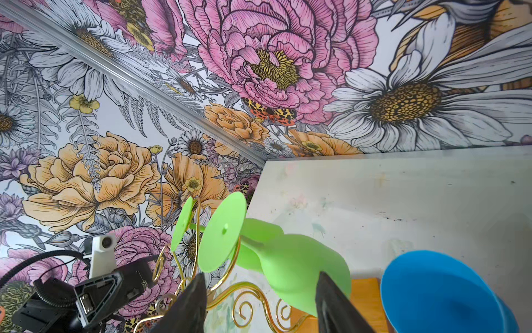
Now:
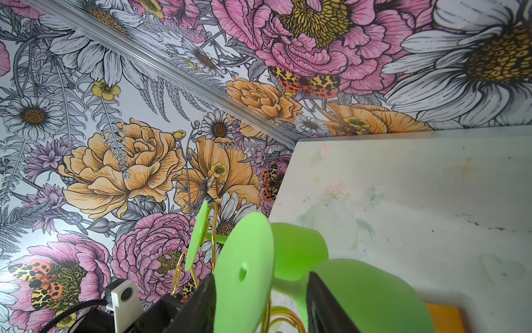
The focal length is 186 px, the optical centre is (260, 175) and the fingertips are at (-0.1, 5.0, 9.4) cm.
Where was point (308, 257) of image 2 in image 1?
[269, 234]
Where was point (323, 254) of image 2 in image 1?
[280, 233]
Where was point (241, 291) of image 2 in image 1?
[222, 239]
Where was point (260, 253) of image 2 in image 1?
[238, 217]
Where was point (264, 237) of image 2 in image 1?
[241, 208]
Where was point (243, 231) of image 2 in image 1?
[226, 205]
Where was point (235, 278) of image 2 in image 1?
[219, 233]
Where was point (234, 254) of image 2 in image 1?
[219, 219]
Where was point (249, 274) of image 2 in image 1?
[229, 230]
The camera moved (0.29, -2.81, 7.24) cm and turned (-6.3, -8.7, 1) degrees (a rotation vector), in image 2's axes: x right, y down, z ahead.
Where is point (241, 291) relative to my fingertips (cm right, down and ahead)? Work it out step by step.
Match in image 1: (222, 239)
Lens distortion: small
Corrected for the turn = (222, 239) rotated by (6.3, 8.7, -1) degrees = (252, 216)
Disparity in y = 216 - 291 = -75 px
Pixels from centre = 216 - 175 = 41 px
Depth = (focal length * move down - pixels from centre * move ahead) / disparity = (186 * (-2.81) - 41 * 7.24) / (-75) = (-522.66 - 296.84) / (-75) = -819.5 / (-75) = 10.9 cm
Right of the camera ≈ -1.1 cm
Down from the camera ≈ 6.3 cm
Offset = (right, down, depth) - fingertips = (-1.1, 6.3, 10.9) - (-0.1, 5.0, 9.4) = (-1.0, 1.3, 1.5) cm
Would the fingertips close on that exact spot? maybe
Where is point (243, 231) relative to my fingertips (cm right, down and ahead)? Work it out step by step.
Match in image 1: (226, 205)
Lens distortion: small
Corrected for the turn = (226, 205) rotated by (6.3, 8.7, -1) degrees = (255, 184)
Disparity in y = 184 - 231 = -47 px
Pixels from centre = 184 - 175 = 9 px
Depth = (focal length * move down - pixels from centre * move ahead) / disparity = (186 * (-2.81) - 9 * 7.24) / (-47) = (-522.66 - 65.16) / (-47) = -587.82 / (-47) = 12.5 cm
Right of the camera ≈ -1.1 cm
Down from the camera ≈ 3.5 cm
Offset = (right, down, depth) - fingertips = (-1.1, 3.5, 12.5) - (-0.1, 5.0, 9.4) = (-1.0, -1.5, 3.1) cm
Would the fingertips close on that exact spot? no
